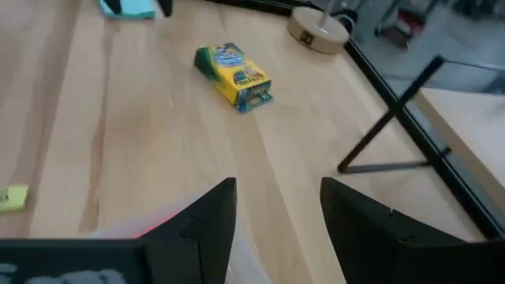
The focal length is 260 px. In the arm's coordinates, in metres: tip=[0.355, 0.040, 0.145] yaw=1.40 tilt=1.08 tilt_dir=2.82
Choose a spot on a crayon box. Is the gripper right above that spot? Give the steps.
Crayon box: at (235, 75)
Going straight down, the gripper lands at: (216, 273)
Gap right in the image: about -0.003 m
Gap up in the image: about 0.250 m
Image right, in the arm's axes = (cos(yaw), sin(yaw)) = (cos(1.40), sin(1.40)) = (0.170, 0.985)
Image up, in the arm's axes = (-sin(yaw), cos(yaw)) = (-0.985, 0.170)
Move = gap right * image right + gap up * image up = -0.003 * (0.170, 0.985) + 0.250 * (-0.985, 0.170) = (-0.247, 0.040) m
New position = tip + move = (0.355, 0.040) + (-0.247, 0.040) = (0.108, 0.080) m
Length of the move = sqrt((-0.247)^2 + 0.040^2) = 0.250 m
Lined up (within 0.02 m)? 0.250 >= 0.02, so no
